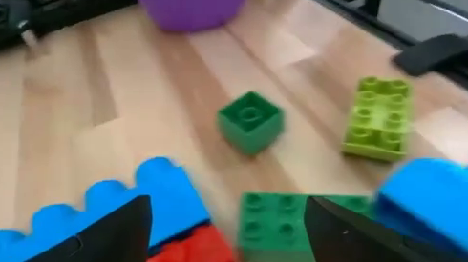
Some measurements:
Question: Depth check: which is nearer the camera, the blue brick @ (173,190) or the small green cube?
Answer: the blue brick

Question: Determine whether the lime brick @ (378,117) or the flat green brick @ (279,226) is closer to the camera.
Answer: the flat green brick

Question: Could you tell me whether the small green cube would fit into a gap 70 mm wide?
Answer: yes

